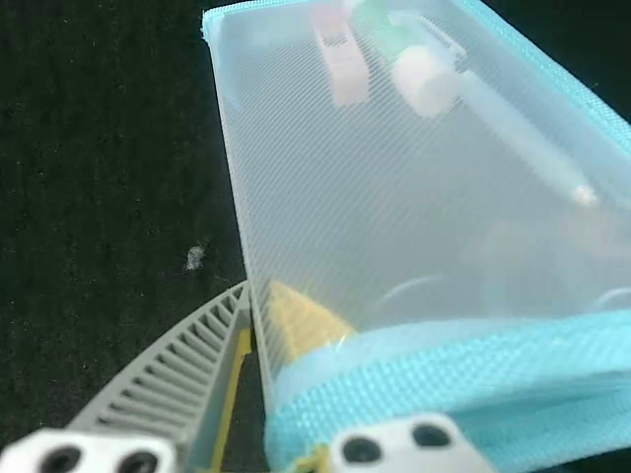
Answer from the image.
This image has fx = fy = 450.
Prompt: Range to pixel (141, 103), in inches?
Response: The distance between the lens and pixel (141, 103) is 10.9 in.

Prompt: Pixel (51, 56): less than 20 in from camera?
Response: Yes

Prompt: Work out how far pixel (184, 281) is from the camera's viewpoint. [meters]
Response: Pixel (184, 281) has a depth from the camera of 0.262 m.

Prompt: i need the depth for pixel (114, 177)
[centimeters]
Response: In this image, the depth of pixel (114, 177) is roughly 27.1 cm.

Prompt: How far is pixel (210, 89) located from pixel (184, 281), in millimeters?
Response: The distance of pixel (210, 89) from pixel (184, 281) is about 118 mm.

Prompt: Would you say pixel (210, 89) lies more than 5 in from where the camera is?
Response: Yes

